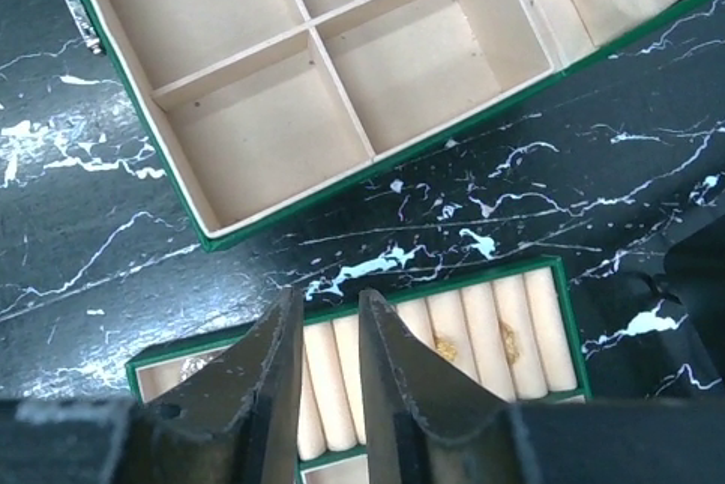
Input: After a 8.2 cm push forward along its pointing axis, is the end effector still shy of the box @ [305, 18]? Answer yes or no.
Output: Yes.
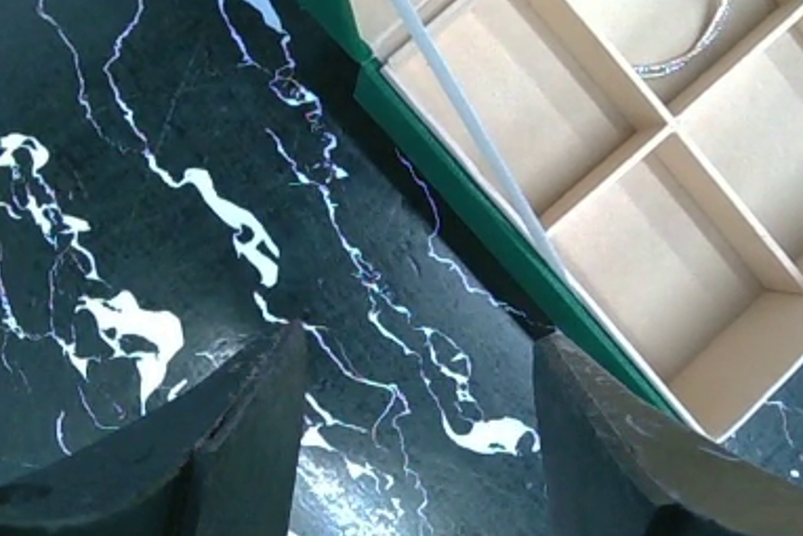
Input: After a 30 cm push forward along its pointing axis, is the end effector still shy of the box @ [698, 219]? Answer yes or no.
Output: No.
